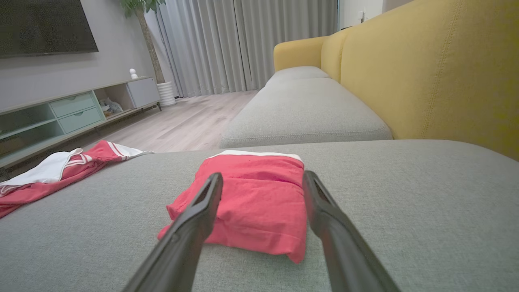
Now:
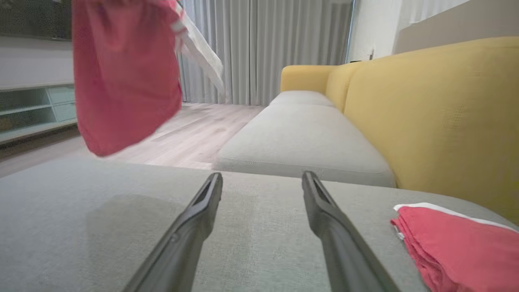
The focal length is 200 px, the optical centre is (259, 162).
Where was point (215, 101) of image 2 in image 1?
[212, 92]
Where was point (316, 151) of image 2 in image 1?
[312, 119]
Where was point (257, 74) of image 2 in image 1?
[249, 58]
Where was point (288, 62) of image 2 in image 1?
[279, 42]
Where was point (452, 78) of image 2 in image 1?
[432, 25]
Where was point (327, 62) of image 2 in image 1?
[319, 36]
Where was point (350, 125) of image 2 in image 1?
[346, 92]
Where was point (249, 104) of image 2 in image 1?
[245, 90]
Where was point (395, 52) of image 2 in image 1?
[385, 10]
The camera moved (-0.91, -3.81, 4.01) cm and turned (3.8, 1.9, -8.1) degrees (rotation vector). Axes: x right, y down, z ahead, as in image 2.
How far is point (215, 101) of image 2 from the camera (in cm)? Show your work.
Same point in image 1: (212, 92)
Lens distortion: small
Without the rotation = (212, 92) rotated by (-3.8, -1.9, 8.1) degrees = (215, 100)
Shift in y = 100 - 101 = -1 px, too small to triangulate
Depth: about 373.6 cm
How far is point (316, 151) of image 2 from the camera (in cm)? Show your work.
Same point in image 1: (312, 119)
Lens distortion: small
Without the rotation = (312, 119) rotated by (-3.8, -1.9, 8.1) degrees = (309, 140)
Shift in y = 140 - 151 = -11 px
Pixels from centre = 140 - 162 = -22 px
Depth = (focal length * move down - pixels from centre * move ahead) / shift = (200 * (-3.81) - (-22) * 4.01) / (-11) = (-762 - (-88.22)) / (-11) = -673.78 / (-11) = 61.3 cm
